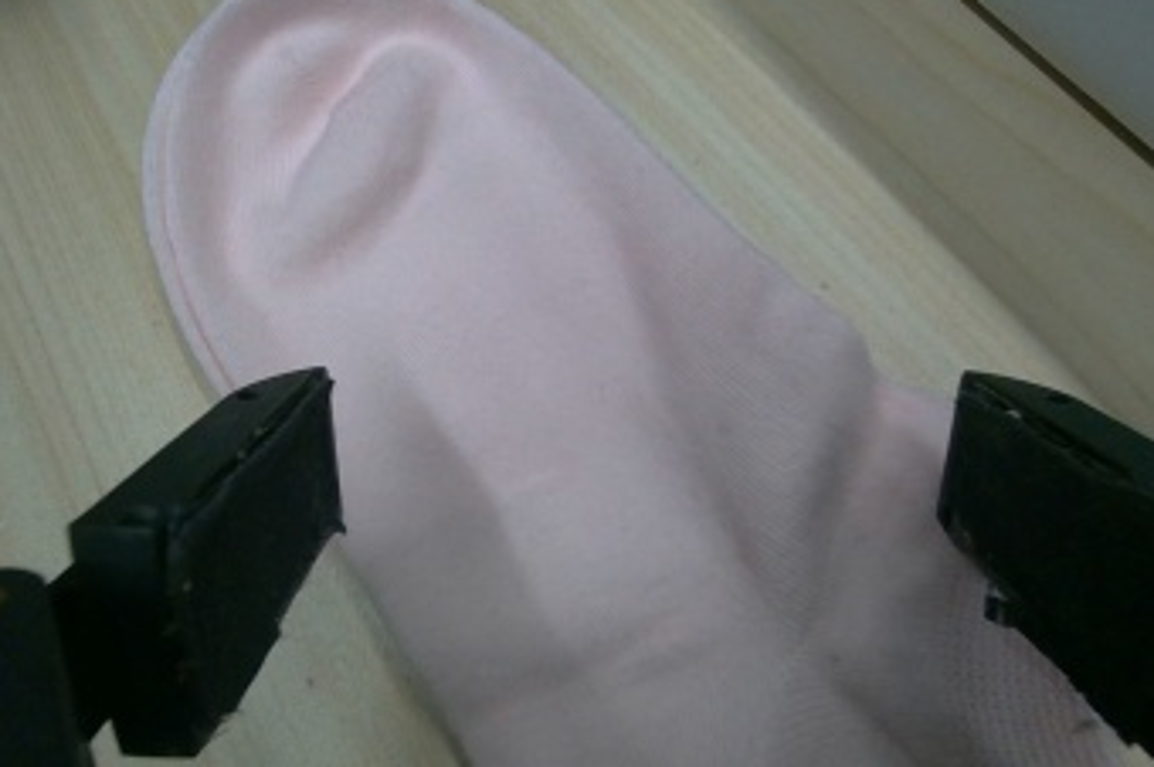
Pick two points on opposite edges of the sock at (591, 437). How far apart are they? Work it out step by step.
Actual span ≈ 8.5 cm
Endpoints: (369, 589), (803, 293)
Span in the image = sqrt((803 - 369)^2 + (589 - 293)^2) = 525 px
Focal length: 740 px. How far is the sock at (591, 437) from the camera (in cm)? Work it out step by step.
Distance from the camera = focal length * actual span / span in the image = 740 * 8.5 / 525 = 12.0 cm
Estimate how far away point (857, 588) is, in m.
0.109
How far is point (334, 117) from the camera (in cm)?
14.8
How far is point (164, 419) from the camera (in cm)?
12.6
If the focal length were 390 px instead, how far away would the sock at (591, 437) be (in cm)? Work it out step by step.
Distance from the camera = focal length * actual span / span in the image = 390 * 8.5 / 525 = 6.3 cm
